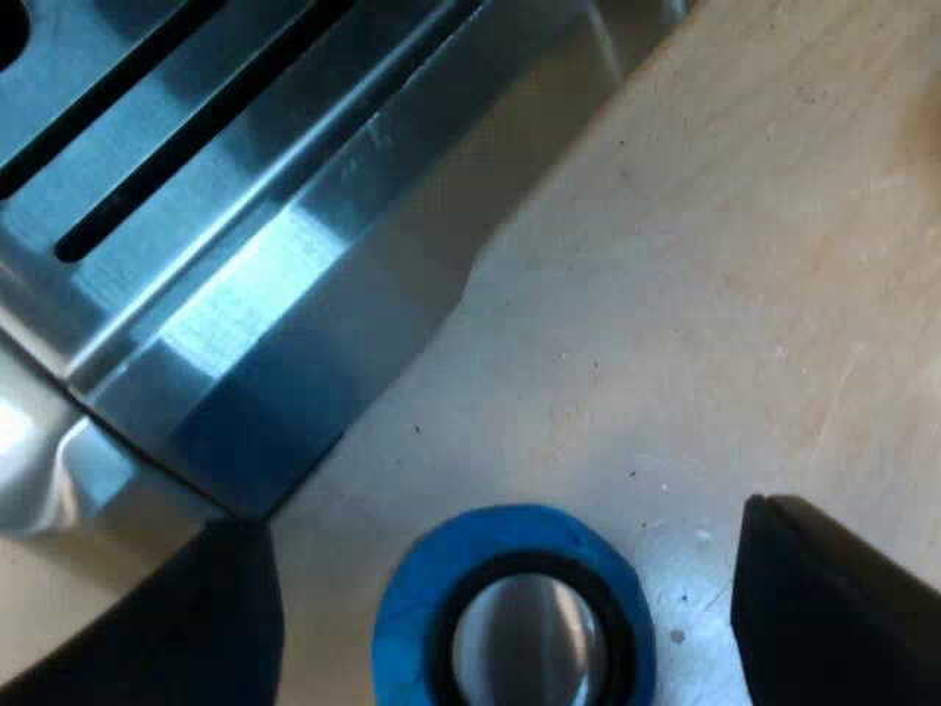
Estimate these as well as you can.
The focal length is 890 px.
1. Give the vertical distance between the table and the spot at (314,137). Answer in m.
0.057
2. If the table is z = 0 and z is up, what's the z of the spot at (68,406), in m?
0.057
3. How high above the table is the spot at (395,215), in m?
0.050
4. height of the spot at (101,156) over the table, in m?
0.058
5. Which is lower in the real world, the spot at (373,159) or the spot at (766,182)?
spot at (766,182)
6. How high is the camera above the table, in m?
0.177
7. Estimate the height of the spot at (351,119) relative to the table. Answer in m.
0.056
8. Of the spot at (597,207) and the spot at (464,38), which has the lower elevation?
spot at (597,207)
